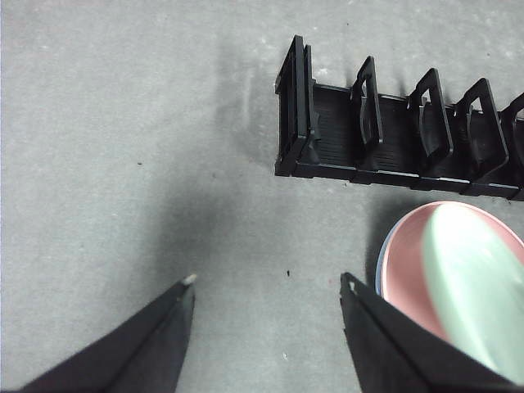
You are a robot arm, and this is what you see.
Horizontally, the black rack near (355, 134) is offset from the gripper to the right.
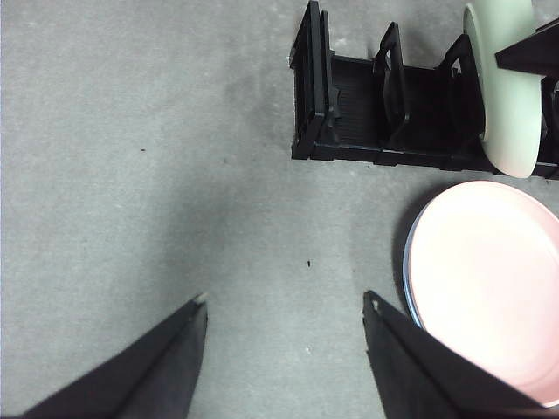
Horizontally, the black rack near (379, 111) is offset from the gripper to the right.
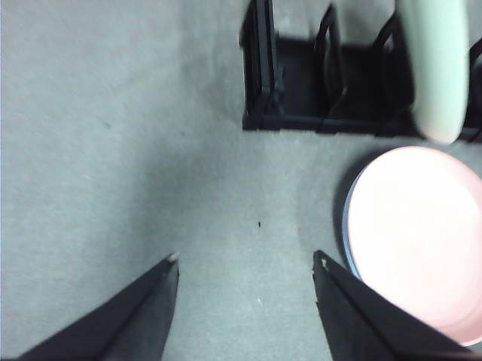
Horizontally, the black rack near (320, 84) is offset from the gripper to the right.
